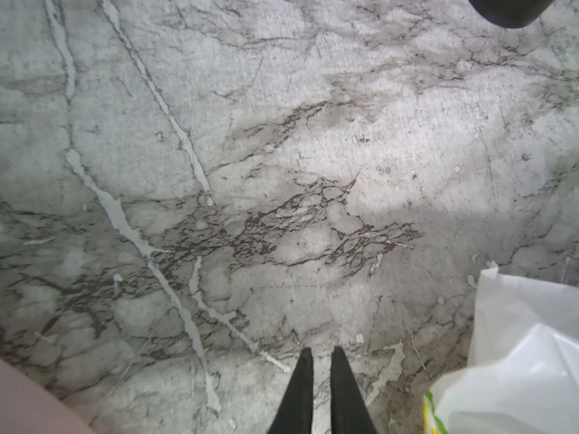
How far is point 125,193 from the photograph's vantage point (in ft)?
0.478

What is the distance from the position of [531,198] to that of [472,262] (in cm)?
7.1

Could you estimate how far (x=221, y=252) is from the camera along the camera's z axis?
0.143 metres

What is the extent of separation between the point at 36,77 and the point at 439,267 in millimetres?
257

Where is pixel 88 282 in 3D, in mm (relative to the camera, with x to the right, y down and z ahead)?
(-102, 32, 137)

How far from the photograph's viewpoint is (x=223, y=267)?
141mm

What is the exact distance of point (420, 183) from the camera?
15.7 centimetres

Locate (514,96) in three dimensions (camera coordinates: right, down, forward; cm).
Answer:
(17.9, -9.0, 17.4)

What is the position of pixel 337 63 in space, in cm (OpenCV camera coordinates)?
(3.4, -10.0, 16.9)

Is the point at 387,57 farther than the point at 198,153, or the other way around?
the point at 387,57

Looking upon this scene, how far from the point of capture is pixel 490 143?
16.6cm

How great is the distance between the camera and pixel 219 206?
14.7 cm

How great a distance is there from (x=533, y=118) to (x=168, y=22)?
272 millimetres

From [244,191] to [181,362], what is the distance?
0.300 ft

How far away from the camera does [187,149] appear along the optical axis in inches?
5.98

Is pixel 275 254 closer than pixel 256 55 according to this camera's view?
Yes

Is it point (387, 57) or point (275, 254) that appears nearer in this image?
point (275, 254)

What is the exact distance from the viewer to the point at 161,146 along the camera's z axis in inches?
5.96

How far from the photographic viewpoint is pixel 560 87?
0.589 feet

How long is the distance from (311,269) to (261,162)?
6.8 cm

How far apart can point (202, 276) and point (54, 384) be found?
0.257 ft
